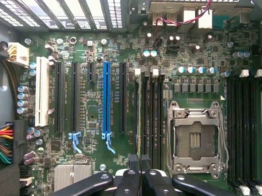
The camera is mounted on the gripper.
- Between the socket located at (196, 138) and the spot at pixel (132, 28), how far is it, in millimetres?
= 171
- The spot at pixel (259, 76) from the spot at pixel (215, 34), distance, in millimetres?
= 79
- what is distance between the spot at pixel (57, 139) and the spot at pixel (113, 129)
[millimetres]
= 75
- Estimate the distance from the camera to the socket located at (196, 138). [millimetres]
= 213
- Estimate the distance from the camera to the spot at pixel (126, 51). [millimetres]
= 216
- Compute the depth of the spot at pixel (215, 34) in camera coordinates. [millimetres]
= 220
